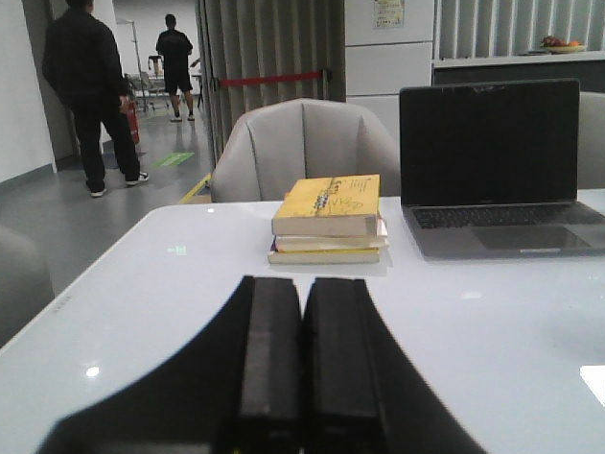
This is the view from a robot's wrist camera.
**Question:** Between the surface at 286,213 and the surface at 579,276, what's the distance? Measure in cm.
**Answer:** I get 37.6 cm.

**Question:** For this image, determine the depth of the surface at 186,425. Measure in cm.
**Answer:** Roughly 6.7 cm.

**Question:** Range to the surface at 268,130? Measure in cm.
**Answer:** The depth is 116.2 cm.

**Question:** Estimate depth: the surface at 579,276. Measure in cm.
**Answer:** Roughly 57.6 cm from the viewpoint.

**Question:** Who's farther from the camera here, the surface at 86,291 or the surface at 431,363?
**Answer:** Probably the surface at 86,291.

